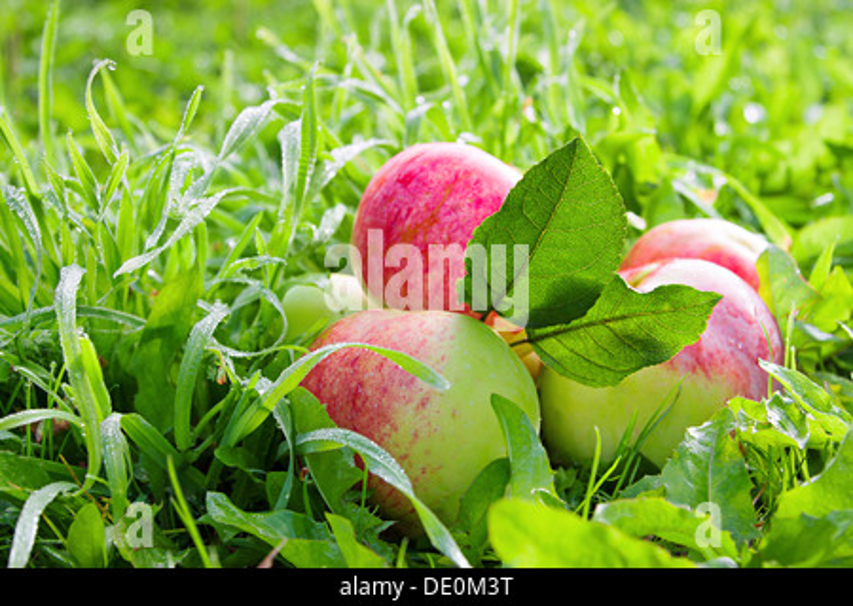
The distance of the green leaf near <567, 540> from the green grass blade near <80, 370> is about 13.4 cm.
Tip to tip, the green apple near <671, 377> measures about 7.8 cm.
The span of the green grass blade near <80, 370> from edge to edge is 0.8 cm.
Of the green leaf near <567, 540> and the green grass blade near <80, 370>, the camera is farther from the green grass blade.
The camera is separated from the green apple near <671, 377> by 40.0 cm.
